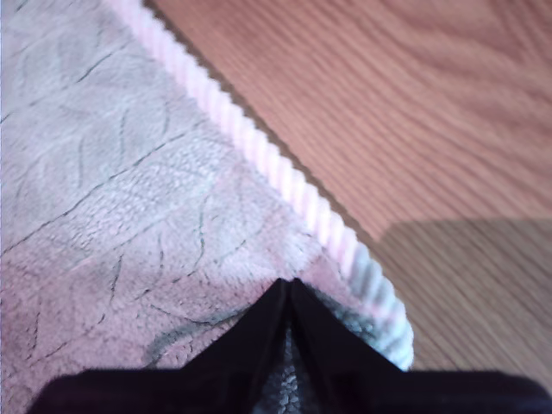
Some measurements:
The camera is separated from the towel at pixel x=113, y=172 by 5.5 inches.
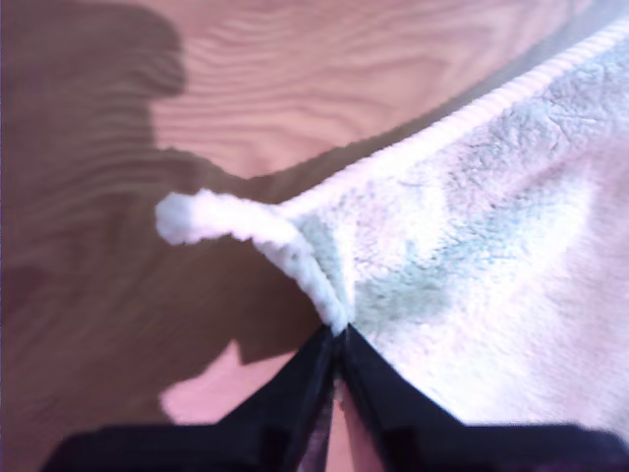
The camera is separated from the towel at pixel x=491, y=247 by 8.1 inches.
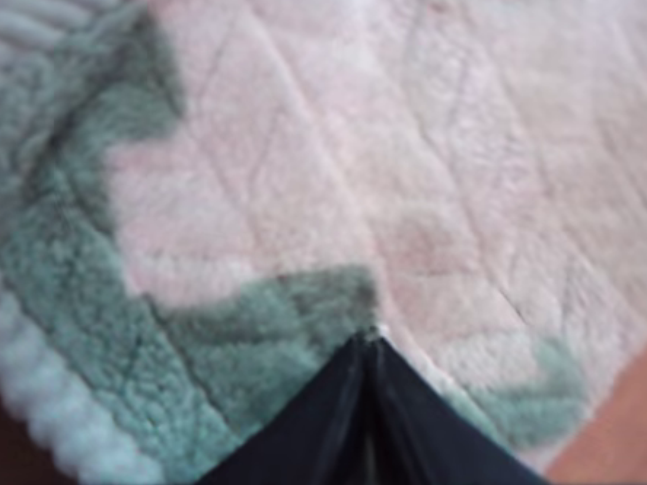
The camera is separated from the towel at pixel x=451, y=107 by 5.6 inches.
